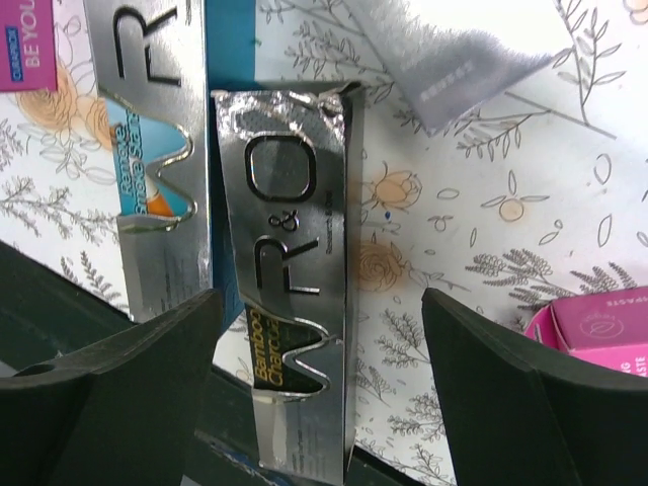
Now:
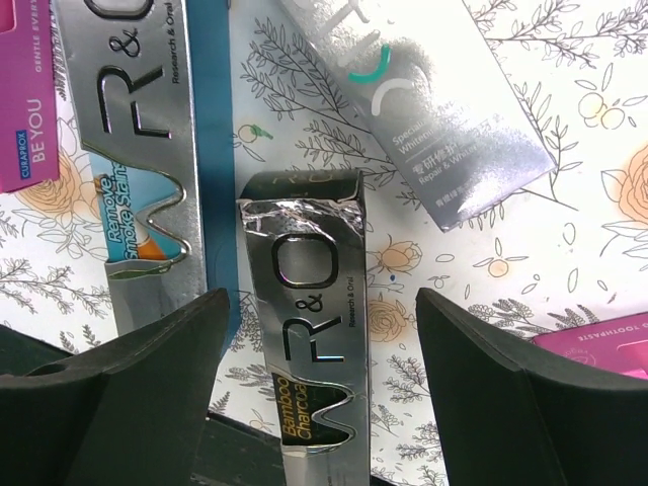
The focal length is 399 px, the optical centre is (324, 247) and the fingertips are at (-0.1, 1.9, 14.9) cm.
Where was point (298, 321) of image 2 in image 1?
[271, 241]
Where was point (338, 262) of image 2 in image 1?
[316, 172]
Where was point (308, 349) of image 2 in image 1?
[280, 277]
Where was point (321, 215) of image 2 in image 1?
[299, 112]
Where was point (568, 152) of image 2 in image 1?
[607, 59]
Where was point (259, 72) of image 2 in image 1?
out of view
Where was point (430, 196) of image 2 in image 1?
[414, 88]
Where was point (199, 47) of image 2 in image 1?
out of view
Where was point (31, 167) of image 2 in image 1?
[24, 71]
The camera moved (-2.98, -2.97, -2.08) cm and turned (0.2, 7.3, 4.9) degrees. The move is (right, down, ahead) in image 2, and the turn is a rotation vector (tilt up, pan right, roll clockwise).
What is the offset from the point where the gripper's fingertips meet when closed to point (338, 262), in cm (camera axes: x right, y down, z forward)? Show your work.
Same point in image 1: (316, 172)
Lens distortion: small
Corrected for the turn = (316, 172) rotated by (-0.2, -7.3, -4.9) degrees = (258, 176)
Shift in y = 176 − 262 = -86 px
Pixels from centre = 176 − 247 = -71 px
Depth = (focal length × move down − pixels from centre × move ahead) / shift = (399 × (-2.97) − (-71) × (-2.08)) / (-86) = (-1185.03 − 147.68) / (-86) = -1332.71 / (-86) = 15.5 cm
Right of the camera = (x − centre x) × depth / focal length = (338 − 324) × 15.5 / 399 = 0.5 cm
Down from the camera = (y − centre y) × depth / focal length = (262 − 247) × 15.5 / 399 = 0.6 cm
Offset = (right, down, depth) − fingertips = (0.5, 0.6, 15.5) − (-0.1, 1.9, 14.9) = (0.6, -1.3, 0.6) cm
If I closed now, would that point be between the fingertips? maybe
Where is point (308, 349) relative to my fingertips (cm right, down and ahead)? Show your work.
Same point in image 1: (280, 277)
Lens distortion: small
Corrected for the turn = (280, 277) rotated by (-0.2, -7.3, -4.9) degrees = (230, 285)
Shift in x = 230 − 308 = -78 px
Pixels from centre = 230 − 324 = -94 px
Depth = (focal length × move right − pixels from centre × move ahead) / shift = (399 × (-2.98) − (-94) × (-2.08)) / (-78) = (-1189.02 − 195.52) / (-78) = -1384.54 / (-78) = 17.8 cm
Right of the camera = (x − centre x) × depth / focal length = (308 − 324) × 17.8 / 399 = -0.7 cm
Down from the camera = (y − centre y) × depth / focal length = (349 − 247) × 17.8 / 399 = 4.6 cm
Offset = (right, down, depth) − fingertips = (-0.7, 4.6, 17.8) − (-0.1, 1.9, 14.9) = (-0.6, 2.7, 2.9) cm
If I closed now, would that point be between the fingertips? no
